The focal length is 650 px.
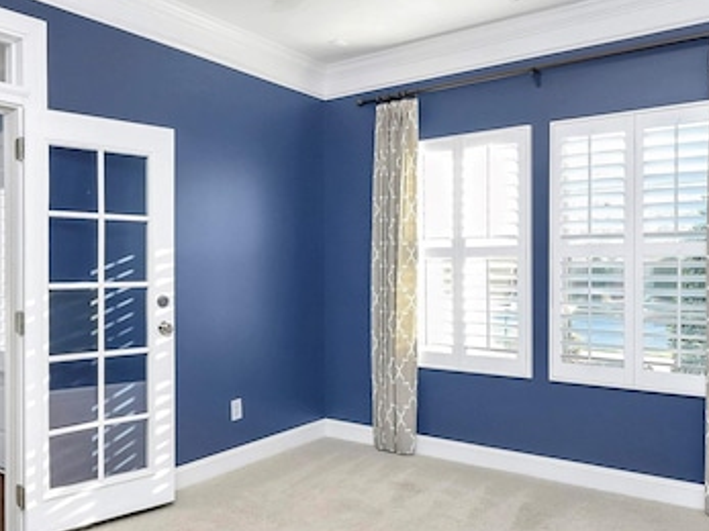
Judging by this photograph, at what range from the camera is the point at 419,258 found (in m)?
4.61

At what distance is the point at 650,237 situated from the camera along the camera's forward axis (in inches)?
146

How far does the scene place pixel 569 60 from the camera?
3942 millimetres

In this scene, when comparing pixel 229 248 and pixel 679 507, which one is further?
pixel 229 248

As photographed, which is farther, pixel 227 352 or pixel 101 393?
pixel 227 352

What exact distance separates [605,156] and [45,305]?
3.17 metres

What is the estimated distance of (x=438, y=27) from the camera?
13.8 feet

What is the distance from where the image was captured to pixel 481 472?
4190mm

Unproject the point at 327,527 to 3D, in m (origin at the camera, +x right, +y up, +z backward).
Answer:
(-0.14, -1.34, -3.32)

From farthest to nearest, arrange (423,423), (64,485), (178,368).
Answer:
(423,423), (178,368), (64,485)

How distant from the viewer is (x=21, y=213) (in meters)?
3.14

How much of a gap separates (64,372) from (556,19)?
3443mm

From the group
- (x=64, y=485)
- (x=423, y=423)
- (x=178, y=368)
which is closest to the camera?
(x=64, y=485)

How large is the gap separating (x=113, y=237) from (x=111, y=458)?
1.18 metres

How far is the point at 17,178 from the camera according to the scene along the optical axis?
124 inches

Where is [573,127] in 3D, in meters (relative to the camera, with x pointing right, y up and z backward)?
(1.32, 0.83, -3.99)

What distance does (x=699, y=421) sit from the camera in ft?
11.8

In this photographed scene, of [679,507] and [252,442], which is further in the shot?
[252,442]

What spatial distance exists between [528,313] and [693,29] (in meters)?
1.84

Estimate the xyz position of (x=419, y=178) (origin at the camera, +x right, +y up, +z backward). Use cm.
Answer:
(46, 61, -462)

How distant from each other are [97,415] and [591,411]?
9.24 feet

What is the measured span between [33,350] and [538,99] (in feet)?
10.6

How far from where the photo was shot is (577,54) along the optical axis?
13.1 feet
